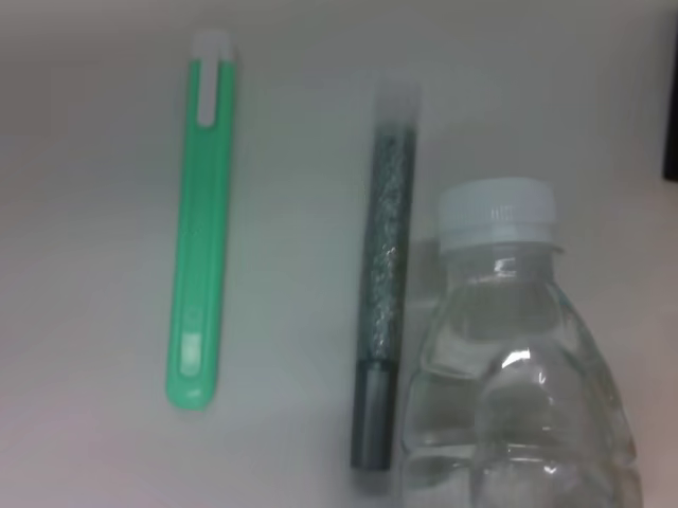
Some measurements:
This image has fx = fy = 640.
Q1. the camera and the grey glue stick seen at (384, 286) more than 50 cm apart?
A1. nope

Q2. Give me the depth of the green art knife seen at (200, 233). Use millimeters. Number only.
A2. 216

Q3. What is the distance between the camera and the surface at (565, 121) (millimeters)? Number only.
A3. 234

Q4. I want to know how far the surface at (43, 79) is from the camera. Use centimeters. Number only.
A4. 23.1

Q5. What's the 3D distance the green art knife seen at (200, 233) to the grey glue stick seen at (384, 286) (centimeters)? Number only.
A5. 6.4

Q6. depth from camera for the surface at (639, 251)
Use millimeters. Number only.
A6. 224

